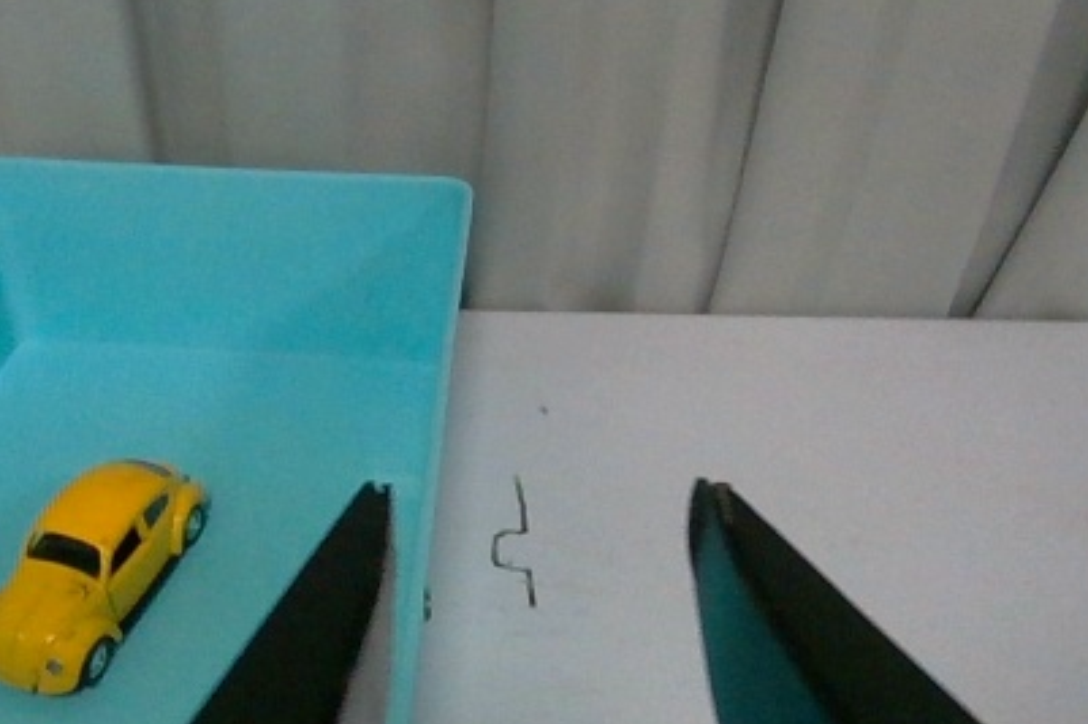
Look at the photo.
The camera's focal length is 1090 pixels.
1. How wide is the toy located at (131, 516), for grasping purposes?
4.5 cm
